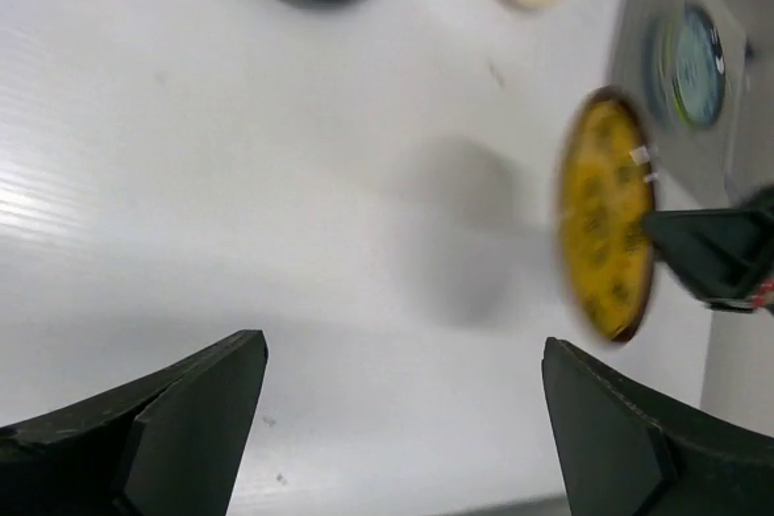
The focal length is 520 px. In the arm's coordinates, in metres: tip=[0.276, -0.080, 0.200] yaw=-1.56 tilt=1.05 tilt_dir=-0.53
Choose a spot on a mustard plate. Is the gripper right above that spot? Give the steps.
Mustard plate: pixel (600, 217)
Where the gripper would land: (186, 303)
Offset right in the picture ~ 0.201 m
Offset up in the picture ~ 0.053 m
Picture right, in the arm's axes = (cos(yaw), sin(yaw)) = (cos(-1.56), sin(-1.56)) = (0.011, -1.000)
Picture up, in the arm's axes = (-sin(yaw), cos(yaw)) = (1.000, 0.011)
Move = offset right * picture right + offset up * picture up = 0.201 * (0.011, -1.000) + 0.053 * (1.000, 0.011) = (0.055, -0.200) m
Goal = tip + move = (0.276, -0.080) + (0.055, -0.200) = (0.331, -0.280) m
Distance to move = sqrt(0.055**2 + (-0.200)**2) = 0.207 m
Lined up (within 0.02 m)? 0.207 >= 0.02, so no
